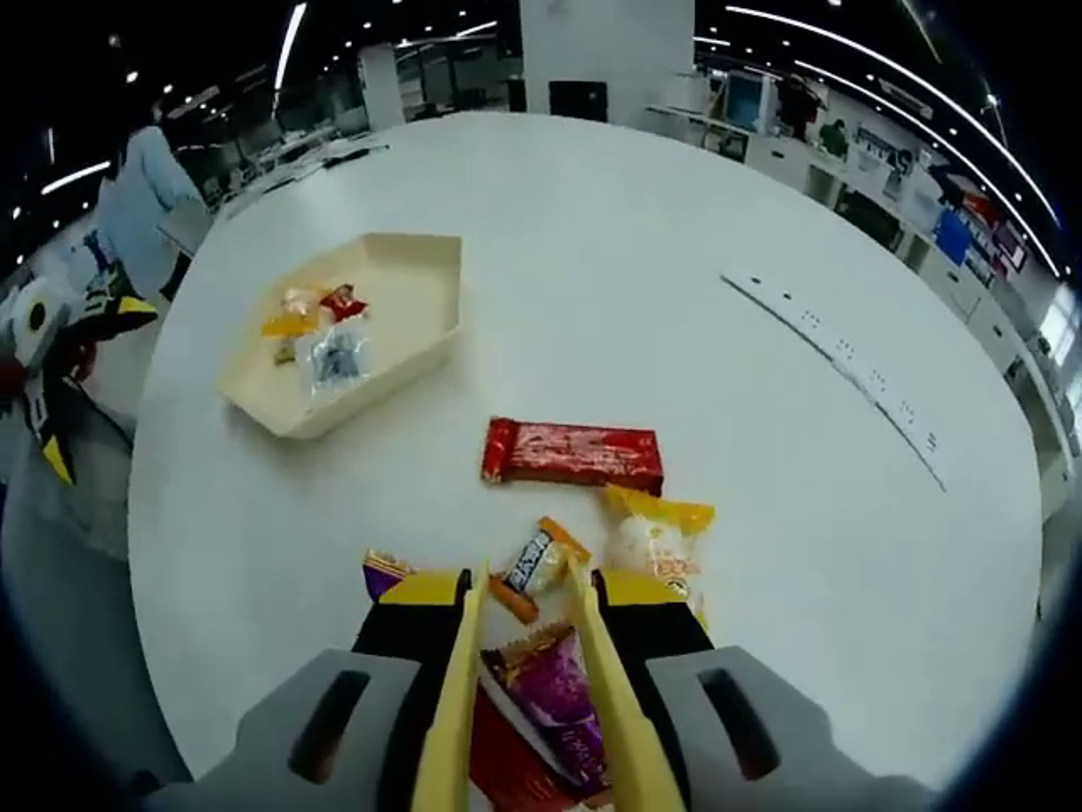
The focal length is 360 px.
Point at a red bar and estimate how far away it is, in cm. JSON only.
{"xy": [543, 452], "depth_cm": 16.6}
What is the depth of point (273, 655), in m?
0.113
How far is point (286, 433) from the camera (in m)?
0.155
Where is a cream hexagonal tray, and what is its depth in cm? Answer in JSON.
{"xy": [403, 274], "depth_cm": 27.6}
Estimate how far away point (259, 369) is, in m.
0.220
